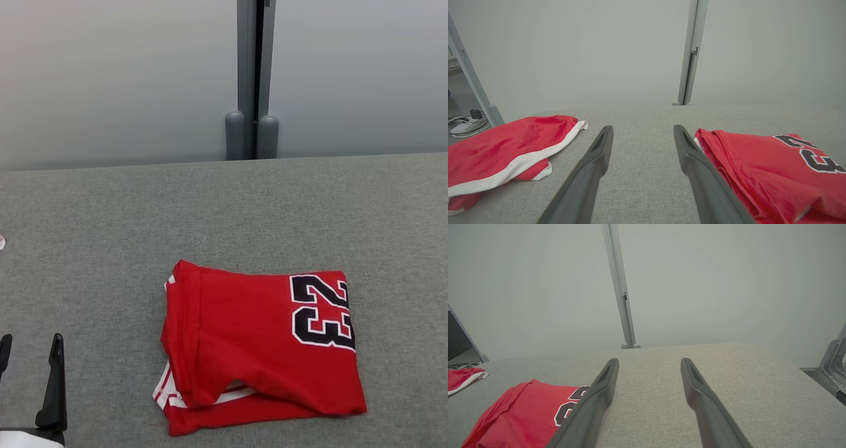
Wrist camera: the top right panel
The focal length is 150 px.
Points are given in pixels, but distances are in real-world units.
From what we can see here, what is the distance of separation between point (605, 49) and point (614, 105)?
0.884 feet

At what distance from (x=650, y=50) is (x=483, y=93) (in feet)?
2.821

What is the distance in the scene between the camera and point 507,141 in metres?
0.259

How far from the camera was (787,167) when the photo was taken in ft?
0.680

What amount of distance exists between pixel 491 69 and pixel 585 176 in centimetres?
95.7

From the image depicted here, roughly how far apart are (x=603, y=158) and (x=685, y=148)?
4.4cm

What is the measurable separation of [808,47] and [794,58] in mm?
74

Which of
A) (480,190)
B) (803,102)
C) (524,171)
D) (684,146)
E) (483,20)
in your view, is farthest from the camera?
(803,102)

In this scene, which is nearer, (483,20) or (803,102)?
(483,20)

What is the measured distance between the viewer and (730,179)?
18.7 centimetres

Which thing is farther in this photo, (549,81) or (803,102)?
(803,102)

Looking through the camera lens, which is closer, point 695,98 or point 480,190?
point 480,190

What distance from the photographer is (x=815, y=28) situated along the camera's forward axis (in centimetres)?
62.8

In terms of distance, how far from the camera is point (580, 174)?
6.8 centimetres

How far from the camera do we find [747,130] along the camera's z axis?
1.119ft

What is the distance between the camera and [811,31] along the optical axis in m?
0.638

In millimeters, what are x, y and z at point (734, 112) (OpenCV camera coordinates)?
(245, -18, 430)

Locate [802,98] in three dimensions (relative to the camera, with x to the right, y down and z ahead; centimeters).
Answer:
(85.1, -11.3, 80.3)

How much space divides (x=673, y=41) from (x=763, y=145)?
573mm

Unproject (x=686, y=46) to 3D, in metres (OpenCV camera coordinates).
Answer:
(0.175, -0.321, 0.676)

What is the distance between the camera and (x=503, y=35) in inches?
24.07

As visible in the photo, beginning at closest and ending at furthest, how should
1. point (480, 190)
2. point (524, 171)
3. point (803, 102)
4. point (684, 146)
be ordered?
1. point (684, 146)
2. point (480, 190)
3. point (524, 171)
4. point (803, 102)

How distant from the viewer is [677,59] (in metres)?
0.702
